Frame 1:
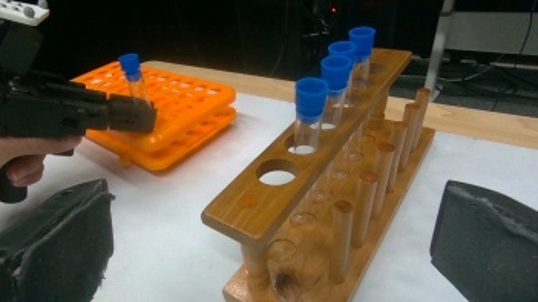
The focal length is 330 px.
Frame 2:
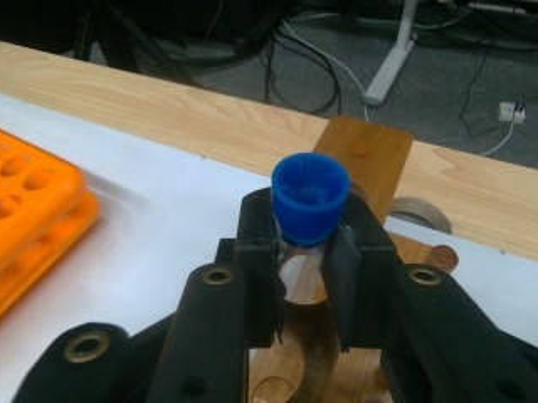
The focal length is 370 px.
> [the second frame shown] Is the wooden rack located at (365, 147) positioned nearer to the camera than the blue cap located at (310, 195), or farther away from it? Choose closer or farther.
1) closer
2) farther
2
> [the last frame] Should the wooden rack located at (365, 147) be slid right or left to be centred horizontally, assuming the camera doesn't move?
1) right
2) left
2
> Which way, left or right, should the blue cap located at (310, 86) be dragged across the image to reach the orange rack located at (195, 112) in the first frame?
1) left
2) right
1
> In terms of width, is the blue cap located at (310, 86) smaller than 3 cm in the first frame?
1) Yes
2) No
1
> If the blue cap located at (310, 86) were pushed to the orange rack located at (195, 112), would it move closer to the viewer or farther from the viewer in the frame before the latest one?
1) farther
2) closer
1
